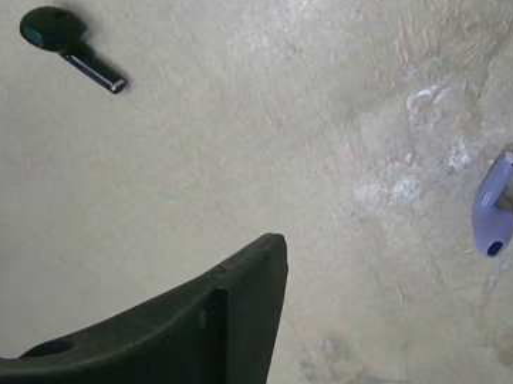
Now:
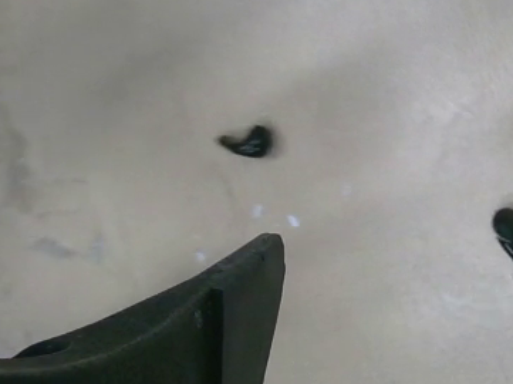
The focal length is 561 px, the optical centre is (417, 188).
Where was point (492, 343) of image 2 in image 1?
[137, 190]
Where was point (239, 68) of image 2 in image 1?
out of view
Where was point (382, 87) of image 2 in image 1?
out of view
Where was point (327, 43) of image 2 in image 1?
out of view
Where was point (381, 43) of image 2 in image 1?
out of view
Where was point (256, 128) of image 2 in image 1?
out of view
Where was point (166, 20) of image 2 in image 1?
out of view
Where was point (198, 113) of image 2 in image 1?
out of view
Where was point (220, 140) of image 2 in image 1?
out of view
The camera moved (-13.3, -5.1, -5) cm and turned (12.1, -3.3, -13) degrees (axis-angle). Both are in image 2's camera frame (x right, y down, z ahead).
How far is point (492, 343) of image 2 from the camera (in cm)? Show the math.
In image 1: (137, 190)
Lens distortion: small
With the camera's turn undone = (137, 190) rotated by (-12.1, 3.3, 13) degrees = (167, 248)
Parallax in x = 167 - 492 = -325 px
Pixels from centre = 167 - 417 = -250 px
Depth = (focal length * move right - pixels from centre * move ahead) / parallax = (561 * (-13.3) - (-250) * (-5)) / (-325) = (-7461.3 - 1250) / (-325) = -8711.3 / (-325) = 26.8 cm
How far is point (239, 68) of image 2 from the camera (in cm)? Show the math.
In image 1: out of view, so can't triangulate
Depth ≈ 27.4 cm
